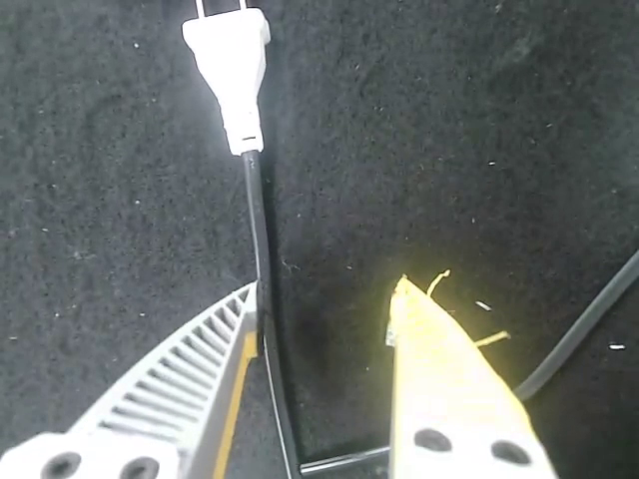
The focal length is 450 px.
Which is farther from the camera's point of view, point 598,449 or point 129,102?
point 129,102

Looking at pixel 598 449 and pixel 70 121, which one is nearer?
pixel 598 449

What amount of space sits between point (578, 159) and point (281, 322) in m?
0.102

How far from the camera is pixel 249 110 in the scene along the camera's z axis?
0.140m

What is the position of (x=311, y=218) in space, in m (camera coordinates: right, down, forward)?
(0.001, -0.005, 0.142)

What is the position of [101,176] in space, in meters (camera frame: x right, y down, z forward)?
(-0.068, -0.019, 0.151)

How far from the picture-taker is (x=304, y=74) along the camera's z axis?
146 millimetres

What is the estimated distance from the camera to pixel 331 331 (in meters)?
0.139

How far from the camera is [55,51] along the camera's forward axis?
0.156 meters

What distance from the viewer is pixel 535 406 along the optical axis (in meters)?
0.132

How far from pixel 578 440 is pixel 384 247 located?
7.8 centimetres

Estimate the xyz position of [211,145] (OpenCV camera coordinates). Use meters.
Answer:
(-0.031, -0.028, 0.148)

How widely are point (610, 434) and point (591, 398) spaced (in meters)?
0.011

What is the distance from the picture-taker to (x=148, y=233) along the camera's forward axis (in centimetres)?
14.7

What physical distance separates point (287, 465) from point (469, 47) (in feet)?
0.459

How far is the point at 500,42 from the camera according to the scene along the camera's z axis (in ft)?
0.465

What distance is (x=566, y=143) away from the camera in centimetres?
13.7

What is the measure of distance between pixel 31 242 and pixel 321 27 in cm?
11.9

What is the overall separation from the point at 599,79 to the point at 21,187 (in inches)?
7.39

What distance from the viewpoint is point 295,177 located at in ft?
0.472
